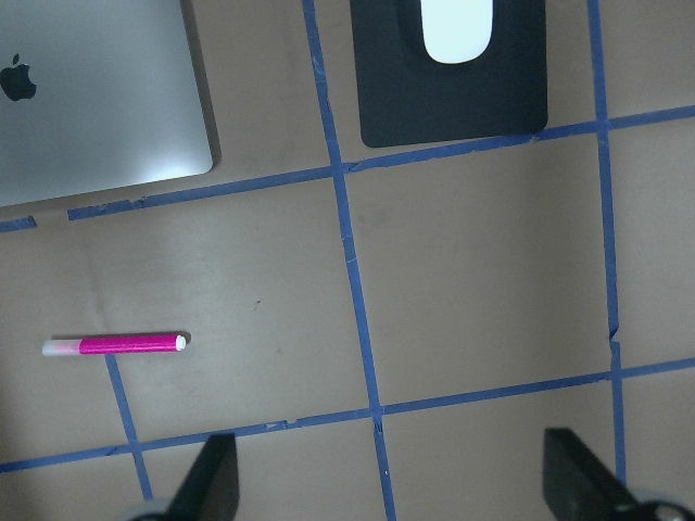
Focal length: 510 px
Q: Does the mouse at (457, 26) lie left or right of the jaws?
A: Right
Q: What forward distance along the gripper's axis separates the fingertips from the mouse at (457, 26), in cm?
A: About 28.0cm
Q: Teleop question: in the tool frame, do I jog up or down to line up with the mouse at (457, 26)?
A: Up
